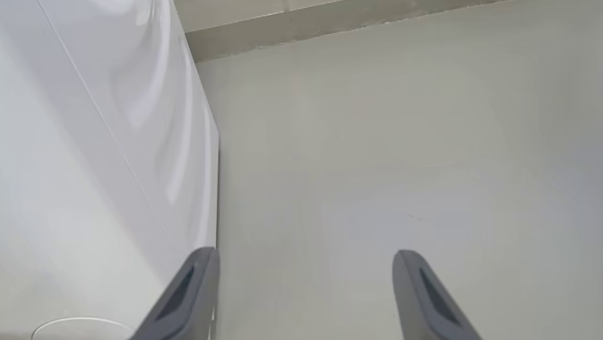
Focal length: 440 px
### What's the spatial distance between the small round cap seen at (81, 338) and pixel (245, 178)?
~12.6 inches

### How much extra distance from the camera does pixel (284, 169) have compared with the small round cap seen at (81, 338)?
My estimate is 10.2 inches.

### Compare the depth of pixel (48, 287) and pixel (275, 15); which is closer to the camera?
Closer: pixel (48, 287)

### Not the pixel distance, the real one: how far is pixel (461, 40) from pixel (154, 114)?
25.3 inches

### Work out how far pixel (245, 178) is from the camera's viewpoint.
Approximately 25.8 inches.

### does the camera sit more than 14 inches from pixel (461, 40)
yep

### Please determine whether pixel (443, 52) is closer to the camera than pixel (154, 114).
nope

